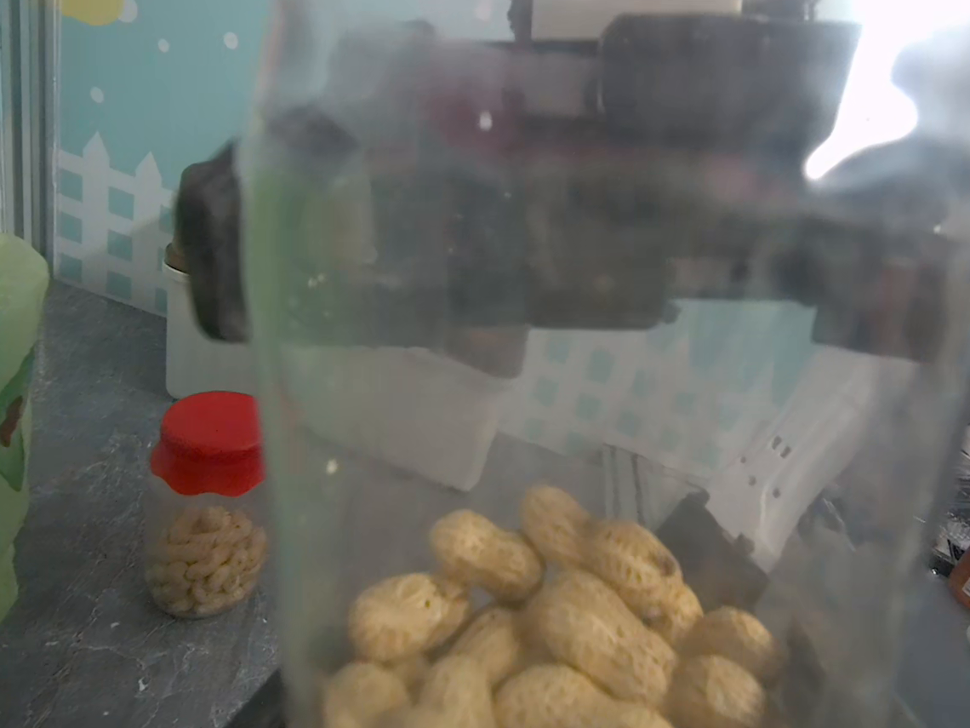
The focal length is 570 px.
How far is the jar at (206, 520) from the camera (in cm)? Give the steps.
Actual size: about 13.9 cm
Opposite edges: (206, 392), (206, 616)
Apparent size = 616 - 392 = 224 px
Depth = focal length * actual size / apparent size = 570 * 13.9 / 224 = 35.4 cm
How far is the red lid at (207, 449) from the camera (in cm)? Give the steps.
Actual size: about 6.2 cm
Opposite edges: (207, 392), (207, 492)
Apparent size = 492 - 392 = 100 px
Depth = focal length * actual size / apparent size = 570 * 6.2 / 100 = 35.3 cm
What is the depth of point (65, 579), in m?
0.37
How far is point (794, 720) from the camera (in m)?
0.07
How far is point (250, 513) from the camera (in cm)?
36.9
